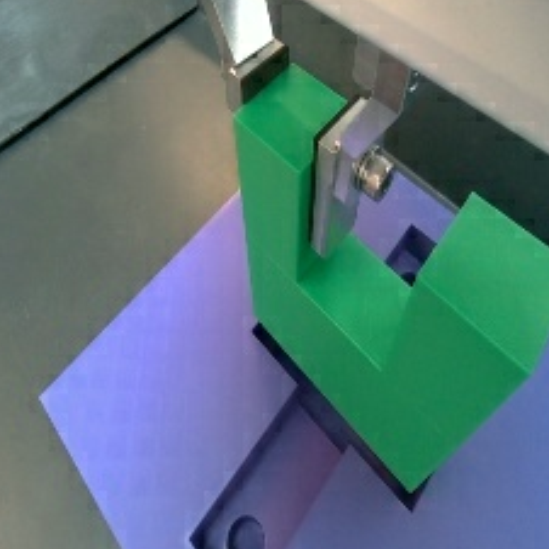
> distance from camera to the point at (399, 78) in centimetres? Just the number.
10.3
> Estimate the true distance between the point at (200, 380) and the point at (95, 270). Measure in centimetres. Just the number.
14.6
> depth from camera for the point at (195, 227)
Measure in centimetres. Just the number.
31.2
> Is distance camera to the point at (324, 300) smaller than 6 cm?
no
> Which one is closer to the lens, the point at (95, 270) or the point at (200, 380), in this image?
point at (200, 380)
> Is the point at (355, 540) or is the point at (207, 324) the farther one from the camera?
point at (207, 324)
